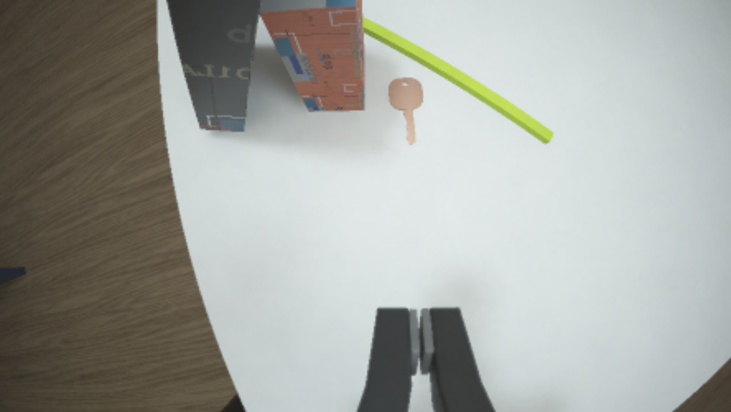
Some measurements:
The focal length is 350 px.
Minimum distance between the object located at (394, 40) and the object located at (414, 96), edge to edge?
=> 0.6 in
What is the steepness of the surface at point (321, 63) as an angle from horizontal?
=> 90 deg
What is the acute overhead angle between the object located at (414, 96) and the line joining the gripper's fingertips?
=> 84 deg
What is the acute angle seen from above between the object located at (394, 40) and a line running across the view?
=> 33 deg
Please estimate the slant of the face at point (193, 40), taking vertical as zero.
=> 0 deg
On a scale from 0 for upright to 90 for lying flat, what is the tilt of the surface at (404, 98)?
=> 90 deg
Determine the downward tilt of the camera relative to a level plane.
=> 84 deg
